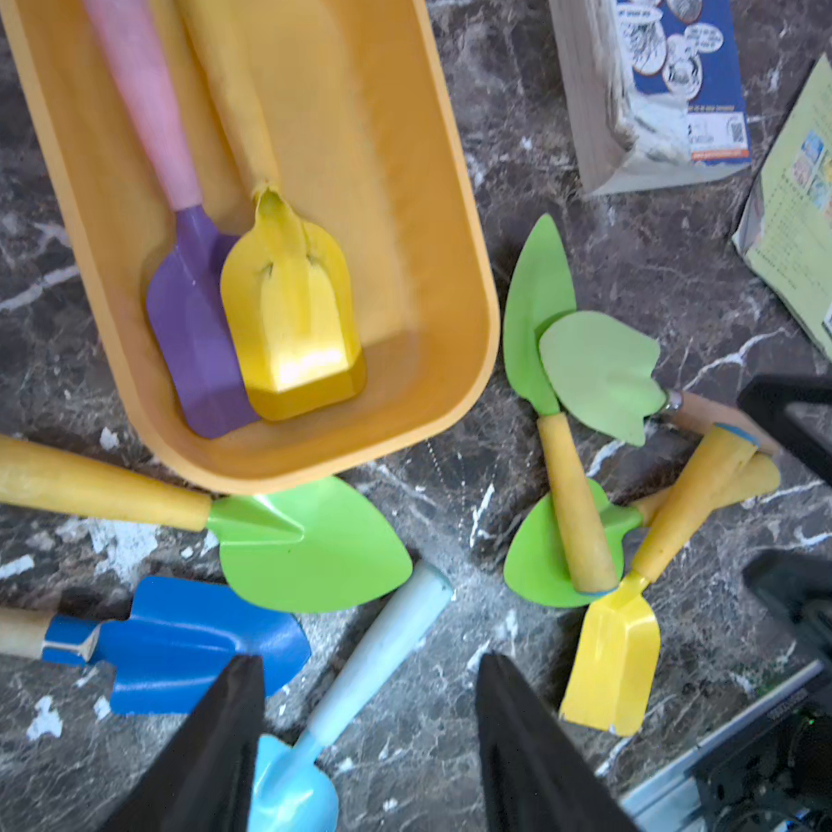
Operator: How far forward is the purple shovel at (194, 338), measured from the fingertips along where the gripper points?
1: 78 mm 2: 157 mm
Robot: 2
Operator: How far back from the lens is the yellow-orange storage box at (446, 215)?
1: 103 mm 2: 1077 mm 3: 225 mm 4: 492 mm
Robot: 3
Operator: wrist camera: gripper needs up or down to point at the yellow-orange storage box at (446, 215)?
1: up 2: down
Robot: 1
Operator: Which side would I find the purple shovel at (194, 338) on relative to my fingers, left or right?
1: right 2: left
Robot: 2
Operator: image from the wrist: is it up or down to get on the yellow shovel at (295, 324)
1: down 2: up
Robot: 2
Operator: Tell me the sideways offset of the yellow shovel at (295, 324) relative to the end effector.
1: 37 mm to the left 2: 37 mm to the right
Robot: 1
